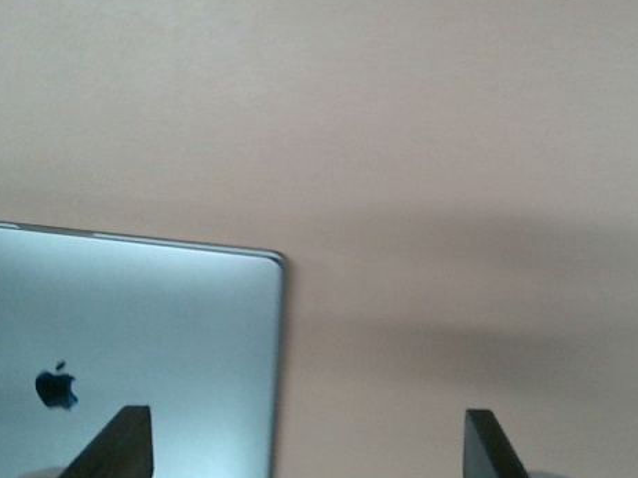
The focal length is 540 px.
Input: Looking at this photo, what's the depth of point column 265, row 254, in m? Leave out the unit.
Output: 0.348
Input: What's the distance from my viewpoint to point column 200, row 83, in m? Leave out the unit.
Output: 0.333
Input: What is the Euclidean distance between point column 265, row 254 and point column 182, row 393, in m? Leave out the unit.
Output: 0.114
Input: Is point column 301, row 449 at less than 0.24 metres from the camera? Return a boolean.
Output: False
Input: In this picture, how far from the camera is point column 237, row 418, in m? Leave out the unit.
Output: 0.371
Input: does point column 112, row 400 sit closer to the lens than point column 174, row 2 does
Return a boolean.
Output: False
